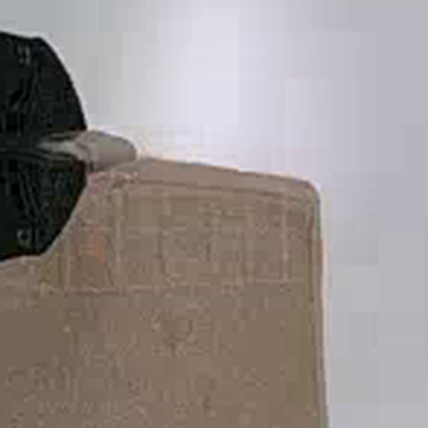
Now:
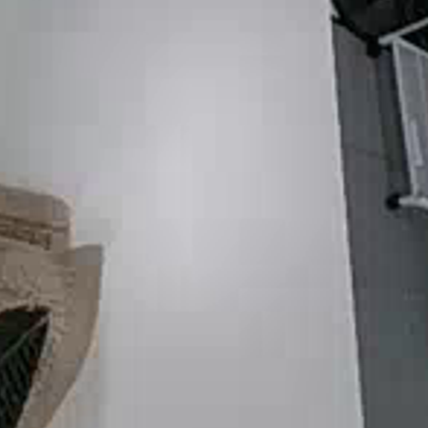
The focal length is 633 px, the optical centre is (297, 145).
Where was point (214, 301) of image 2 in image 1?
[403, 235]
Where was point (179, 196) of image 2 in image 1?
[382, 172]
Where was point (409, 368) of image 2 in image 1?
hidden
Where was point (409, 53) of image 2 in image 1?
out of view
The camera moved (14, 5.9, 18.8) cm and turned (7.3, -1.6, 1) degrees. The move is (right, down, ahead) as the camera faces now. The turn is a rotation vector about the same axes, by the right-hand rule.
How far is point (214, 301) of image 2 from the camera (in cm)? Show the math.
Same point in image 1: (403, 235)
Lens distortion: small
Without the rotation = (403, 235) rotated by (-7.3, 1.6, -1) degrees = (427, 318)
Parallax in x = 427 − 214 = 213 px
Pixels from centre = 427 − 297 = 130 px
Depth = (focal length × move right − pixels from centre × move ahead) / parallax = (633 × 14 − 130 × 18.8) / 213 = (8862 − 2444) / 213 = 6418 / 213 = 30.1 cm
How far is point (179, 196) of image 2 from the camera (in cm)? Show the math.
Same point in image 1: (382, 172)
Lens distortion: small
Without the rotation = (382, 172) rotated by (-7.3, 1.6, -1) degrees = (403, 252)
Parallax in x = 403 − 179 = 224 px
Pixels from centre = 403 − 297 = 106 px
Depth = (focal length × move right − pixels from centre × move ahead) / parallax = (633 × 14 − 106 × 18.8) / 224 = (8862 − 1992.8) / 224 = 6869.2 / 224 = 30.7 cm
